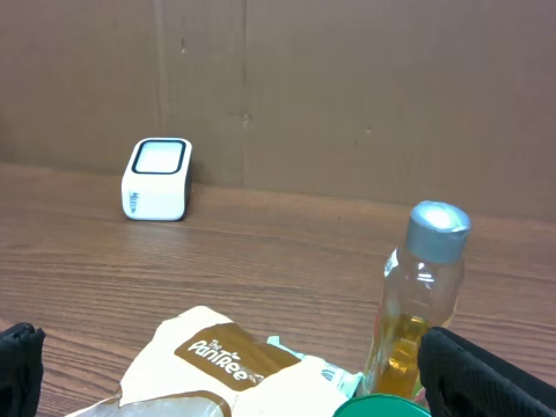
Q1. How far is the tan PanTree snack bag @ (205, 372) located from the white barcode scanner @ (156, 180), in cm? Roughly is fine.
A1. ~33 cm

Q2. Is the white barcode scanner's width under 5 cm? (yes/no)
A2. No

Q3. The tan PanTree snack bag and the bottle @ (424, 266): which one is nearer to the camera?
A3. The bottle

